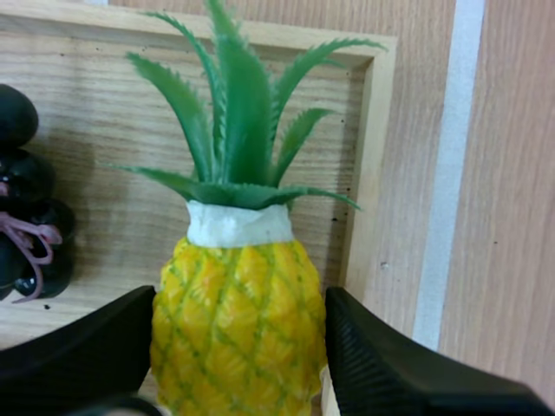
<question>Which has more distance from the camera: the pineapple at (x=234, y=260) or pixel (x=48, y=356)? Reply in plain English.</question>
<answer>Farther: the pineapple at (x=234, y=260)</answer>
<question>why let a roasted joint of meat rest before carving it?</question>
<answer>so it keeps its juices</answer>
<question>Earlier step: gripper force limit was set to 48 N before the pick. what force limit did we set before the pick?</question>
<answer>48 N</answer>
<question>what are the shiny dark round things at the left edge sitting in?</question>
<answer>They're sitting in the light wooden tray.</answer>
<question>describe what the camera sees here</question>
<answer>A black gripper is holding a toy pineapple with green leaves over a shallow wooden tray, with some shiny dark round fruit-like objects at the left.</answer>
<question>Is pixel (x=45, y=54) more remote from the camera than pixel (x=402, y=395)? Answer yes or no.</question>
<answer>Yes.</answer>
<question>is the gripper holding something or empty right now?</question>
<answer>holding something</answer>
